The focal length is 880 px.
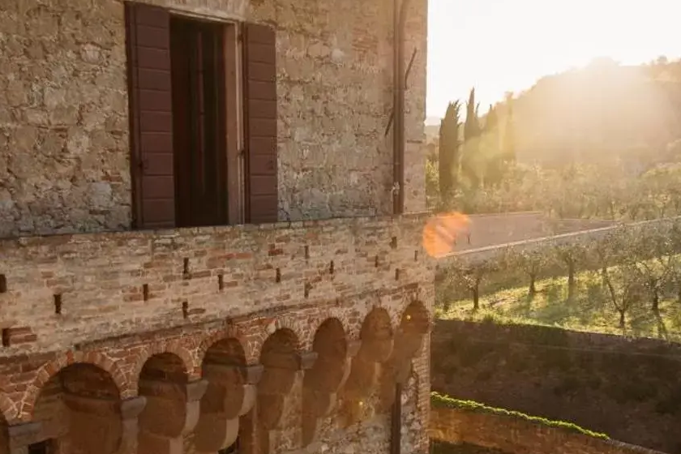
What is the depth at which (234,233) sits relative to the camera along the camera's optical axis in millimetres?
6978

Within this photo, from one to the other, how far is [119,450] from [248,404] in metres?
1.16

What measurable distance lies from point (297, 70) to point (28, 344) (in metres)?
4.22

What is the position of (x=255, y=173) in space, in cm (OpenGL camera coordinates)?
(-76, 46, -830)

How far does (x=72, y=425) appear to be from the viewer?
6.41 meters

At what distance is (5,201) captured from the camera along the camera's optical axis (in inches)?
254

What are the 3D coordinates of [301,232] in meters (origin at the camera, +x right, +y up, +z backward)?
(-0.32, -0.06, -7.56)

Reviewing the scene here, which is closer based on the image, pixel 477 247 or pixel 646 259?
pixel 646 259

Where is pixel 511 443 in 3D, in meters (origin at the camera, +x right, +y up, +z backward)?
(3.86, -4.86, -19.23)

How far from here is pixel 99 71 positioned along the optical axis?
7090 millimetres

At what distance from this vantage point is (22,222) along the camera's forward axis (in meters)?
6.55

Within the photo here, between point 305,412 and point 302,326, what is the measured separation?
1.21 m

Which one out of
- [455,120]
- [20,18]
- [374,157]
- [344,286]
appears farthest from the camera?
[455,120]

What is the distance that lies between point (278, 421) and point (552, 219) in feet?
131

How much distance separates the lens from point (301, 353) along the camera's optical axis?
755cm

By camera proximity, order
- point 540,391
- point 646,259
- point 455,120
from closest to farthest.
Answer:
1. point 540,391
2. point 646,259
3. point 455,120

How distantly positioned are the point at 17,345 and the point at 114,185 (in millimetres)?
1984

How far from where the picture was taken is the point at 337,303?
796 cm

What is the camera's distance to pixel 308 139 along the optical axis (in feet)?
29.5

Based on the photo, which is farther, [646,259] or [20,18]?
[646,259]

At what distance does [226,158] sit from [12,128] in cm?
214

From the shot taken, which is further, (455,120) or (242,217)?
(455,120)

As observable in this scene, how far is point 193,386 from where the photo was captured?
6.54m
